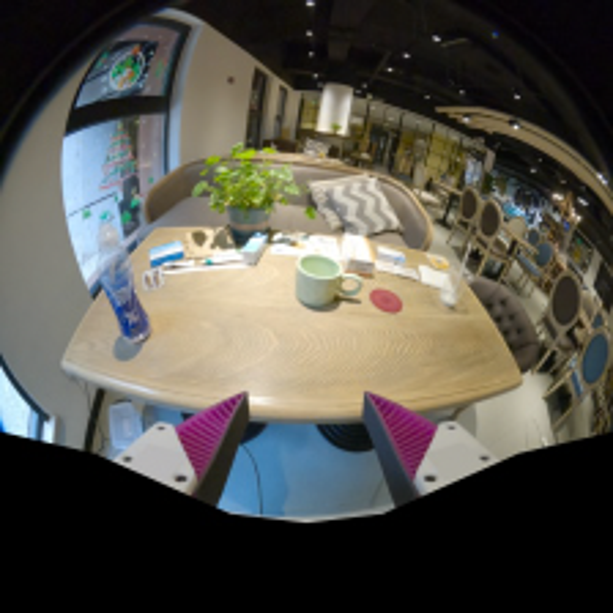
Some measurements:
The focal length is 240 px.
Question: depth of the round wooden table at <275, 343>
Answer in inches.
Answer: 17

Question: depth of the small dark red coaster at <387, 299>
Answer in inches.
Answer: 23

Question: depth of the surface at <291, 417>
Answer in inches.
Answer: 14

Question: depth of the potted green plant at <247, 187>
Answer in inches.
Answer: 23

